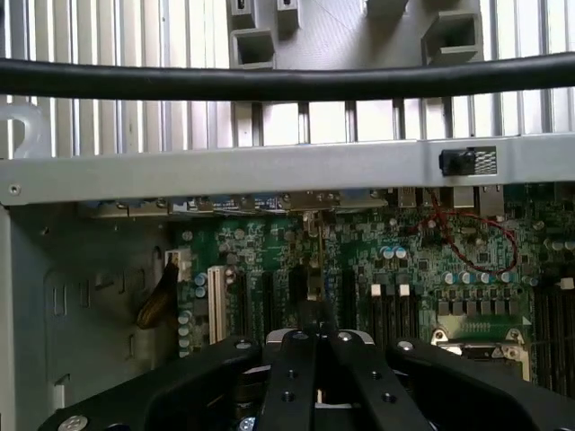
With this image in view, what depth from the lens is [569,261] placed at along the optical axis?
10.38 inches

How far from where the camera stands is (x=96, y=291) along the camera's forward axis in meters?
0.191

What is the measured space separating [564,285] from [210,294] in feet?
0.838

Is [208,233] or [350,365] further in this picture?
[208,233]

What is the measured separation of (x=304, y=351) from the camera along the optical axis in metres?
0.105

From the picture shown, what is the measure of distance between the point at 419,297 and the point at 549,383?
11.8 cm

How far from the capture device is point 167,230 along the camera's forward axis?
0.934 feet

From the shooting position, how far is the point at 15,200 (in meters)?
0.131

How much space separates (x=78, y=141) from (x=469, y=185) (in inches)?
12.28

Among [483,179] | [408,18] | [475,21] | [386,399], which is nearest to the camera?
[386,399]

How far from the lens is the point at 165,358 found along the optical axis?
273 mm

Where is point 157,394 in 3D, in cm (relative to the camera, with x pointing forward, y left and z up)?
(8.2, 3.0, -4.1)

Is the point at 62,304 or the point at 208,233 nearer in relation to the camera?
the point at 62,304

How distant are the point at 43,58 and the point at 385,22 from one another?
0.300 meters

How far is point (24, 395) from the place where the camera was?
5.60 inches

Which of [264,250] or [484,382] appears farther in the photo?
[264,250]

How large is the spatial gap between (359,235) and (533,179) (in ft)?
0.519

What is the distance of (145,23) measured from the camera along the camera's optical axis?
1.002 ft

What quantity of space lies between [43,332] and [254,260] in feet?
0.497

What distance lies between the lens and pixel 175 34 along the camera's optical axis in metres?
0.303

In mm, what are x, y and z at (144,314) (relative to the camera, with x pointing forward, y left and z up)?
(215, 87, -58)

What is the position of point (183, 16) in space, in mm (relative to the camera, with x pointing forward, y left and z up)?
(303, 89, 176)

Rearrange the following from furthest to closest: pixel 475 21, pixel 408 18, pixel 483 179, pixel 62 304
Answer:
pixel 408 18
pixel 475 21
pixel 62 304
pixel 483 179
